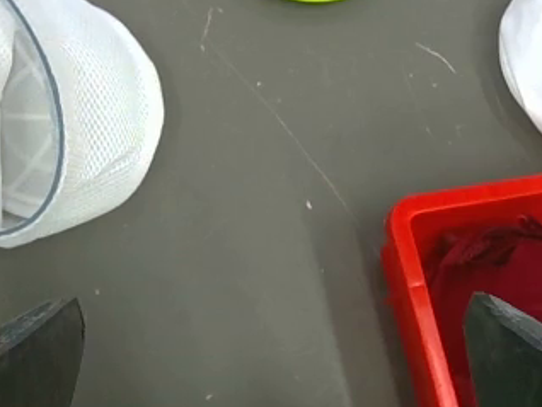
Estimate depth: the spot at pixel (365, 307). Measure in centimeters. 49.3 centimeters
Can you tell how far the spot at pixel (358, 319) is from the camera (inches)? 19.3 inches
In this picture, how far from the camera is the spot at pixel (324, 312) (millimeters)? 488 millimeters
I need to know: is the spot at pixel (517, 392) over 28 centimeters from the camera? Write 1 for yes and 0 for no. 0
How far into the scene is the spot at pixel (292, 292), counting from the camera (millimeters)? 489 millimeters
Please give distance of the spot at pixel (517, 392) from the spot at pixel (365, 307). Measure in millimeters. 380 millimeters
